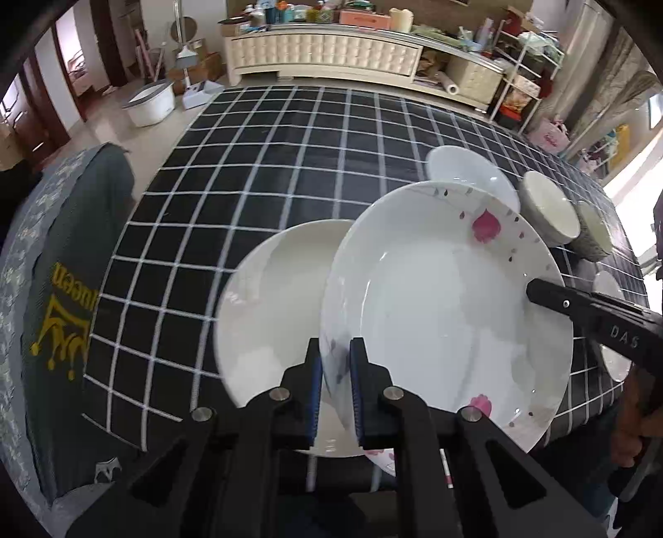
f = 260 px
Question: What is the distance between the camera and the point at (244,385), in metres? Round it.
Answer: 0.16 m

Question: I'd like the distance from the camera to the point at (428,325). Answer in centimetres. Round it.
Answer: 15 cm

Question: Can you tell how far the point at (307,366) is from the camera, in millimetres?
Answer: 93 mm

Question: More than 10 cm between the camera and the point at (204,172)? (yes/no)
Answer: yes

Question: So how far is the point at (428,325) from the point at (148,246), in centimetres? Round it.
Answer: 28 cm

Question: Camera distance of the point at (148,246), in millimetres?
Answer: 219 mm

